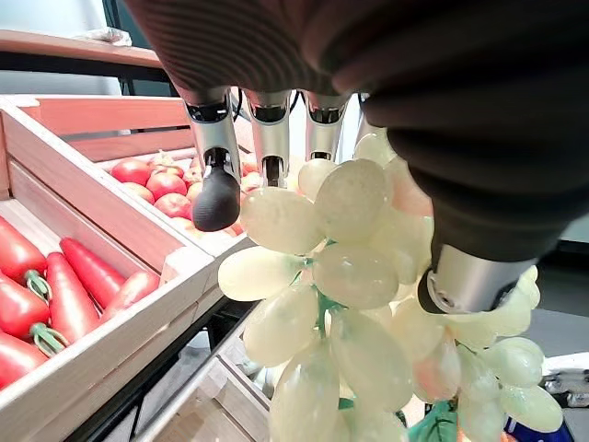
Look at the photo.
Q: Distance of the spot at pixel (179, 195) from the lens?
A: 50.4 centimeters
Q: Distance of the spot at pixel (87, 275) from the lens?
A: 37.0 centimeters
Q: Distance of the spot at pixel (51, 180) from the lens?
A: 37.9 centimeters
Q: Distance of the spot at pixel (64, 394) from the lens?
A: 21.3 centimeters
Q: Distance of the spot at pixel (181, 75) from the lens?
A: 8.0 centimeters
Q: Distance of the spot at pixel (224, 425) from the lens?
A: 43.4 centimeters
